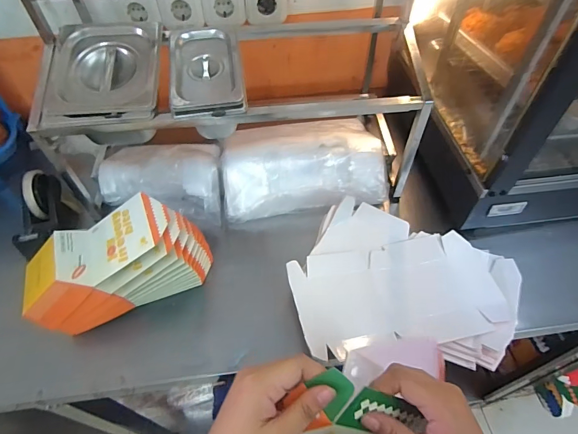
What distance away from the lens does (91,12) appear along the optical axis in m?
0.711

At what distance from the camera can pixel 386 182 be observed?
703 millimetres

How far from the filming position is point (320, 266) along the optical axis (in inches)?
23.63

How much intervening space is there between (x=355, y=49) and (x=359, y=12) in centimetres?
11.1

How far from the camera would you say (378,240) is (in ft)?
2.100

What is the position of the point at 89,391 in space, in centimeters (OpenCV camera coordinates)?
(-29.1, 25.4, 53.4)

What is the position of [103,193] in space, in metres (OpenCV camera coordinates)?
(-0.347, -0.044, 0.688)

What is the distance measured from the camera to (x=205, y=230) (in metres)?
0.708

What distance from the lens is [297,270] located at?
0.586m

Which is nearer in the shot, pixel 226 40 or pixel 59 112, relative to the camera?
pixel 59 112

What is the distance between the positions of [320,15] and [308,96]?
0.208 m

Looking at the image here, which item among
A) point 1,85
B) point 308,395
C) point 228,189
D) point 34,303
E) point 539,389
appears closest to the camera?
point 308,395

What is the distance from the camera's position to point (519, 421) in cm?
116.7

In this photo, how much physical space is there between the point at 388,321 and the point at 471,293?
143mm

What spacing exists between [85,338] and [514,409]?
128.2 centimetres

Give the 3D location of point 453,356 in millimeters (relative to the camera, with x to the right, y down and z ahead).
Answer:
(238, 202, 531)

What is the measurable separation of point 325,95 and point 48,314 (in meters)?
0.753

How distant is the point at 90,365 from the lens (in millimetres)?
554

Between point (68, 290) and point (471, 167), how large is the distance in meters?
0.634

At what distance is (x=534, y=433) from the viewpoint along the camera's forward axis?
1.149m

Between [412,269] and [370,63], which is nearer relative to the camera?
[412,269]

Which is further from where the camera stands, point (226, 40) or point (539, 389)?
point (539, 389)

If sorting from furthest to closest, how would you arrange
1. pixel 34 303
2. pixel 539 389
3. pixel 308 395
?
pixel 539 389 > pixel 34 303 > pixel 308 395
